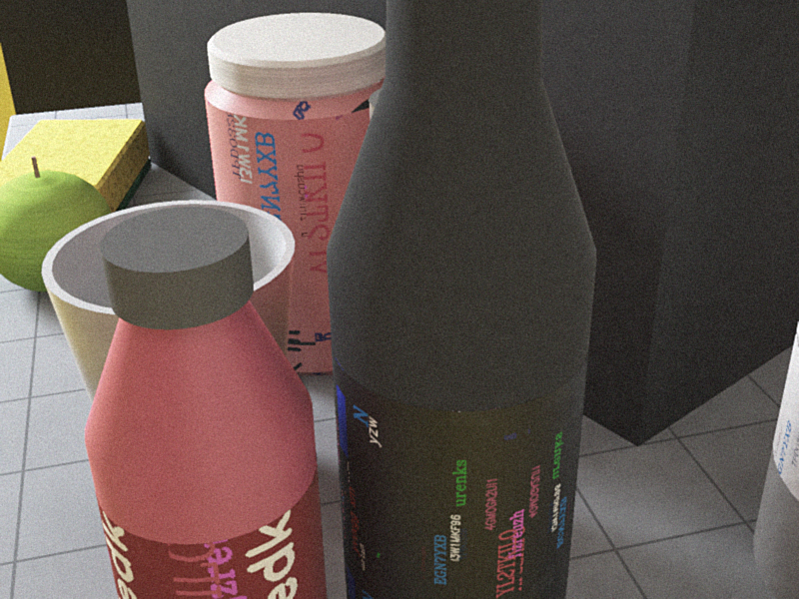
From where the camera sits, does the spot at pixel column 12, row 461 lie nearer than the bottle located at column 200, row 422? (yes/no) Answer: no
Work out how far the spot at pixel column 428, row 171 is from the camera's viewpoint. Reply in plain English. Answer: Its depth is about 0.198 meters.
Give me the range from the camera to the spot at pixel column 262, row 554. Reply in plain English. Answer: Around 0.225 meters.
How much depth separates the spot at pixel column 508, row 490 from the spot at pixel column 231, row 152? Reply in plain English. Answer: The gap is 0.156 meters.
How far is the spot at pixel column 413, row 486 from where the picture was taken? Reply in plain English. Answer: Maybe 0.226 meters.
What's the depth of the spot at pixel column 258, row 159 in this frame? Reply in plain English. Answer: I'd estimate 0.376 meters.
